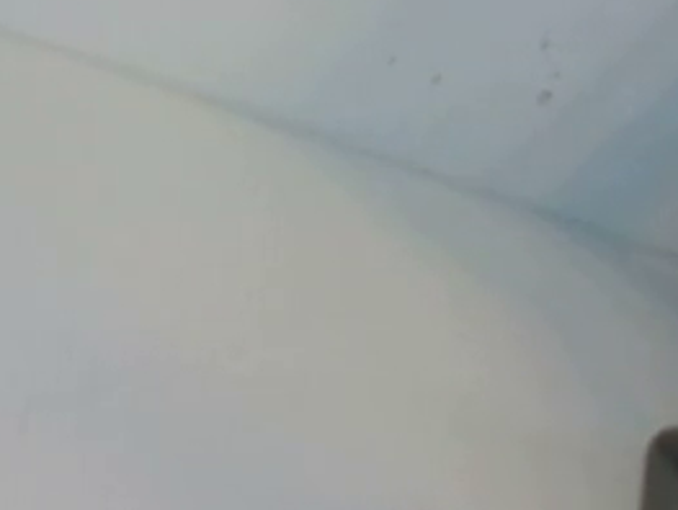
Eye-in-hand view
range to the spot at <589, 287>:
63.1 cm
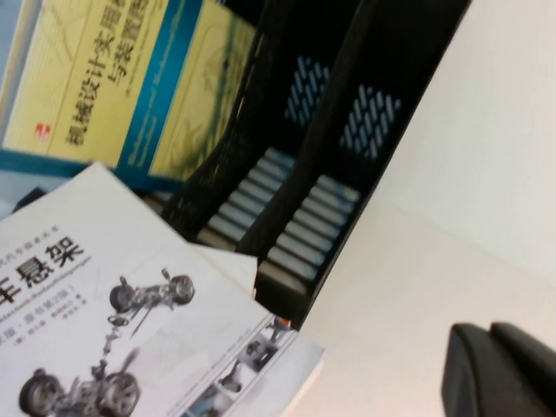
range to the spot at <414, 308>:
59.5 cm
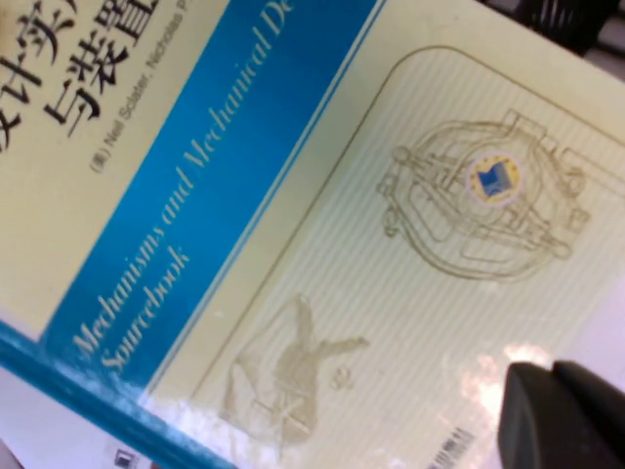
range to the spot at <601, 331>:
21.6 cm
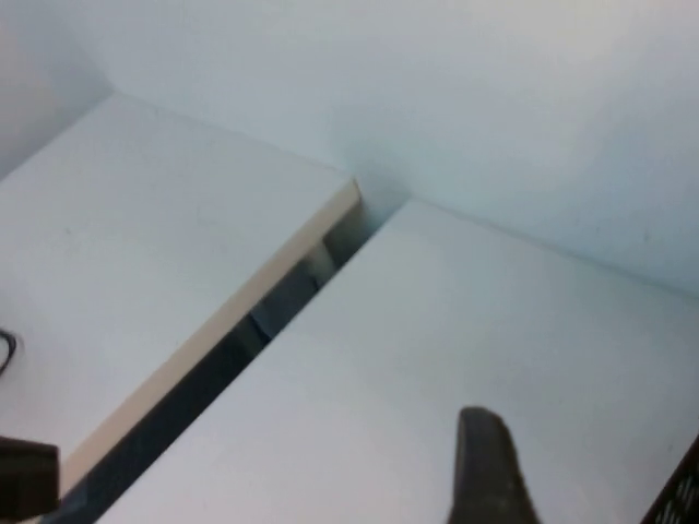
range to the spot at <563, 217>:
57.8 cm
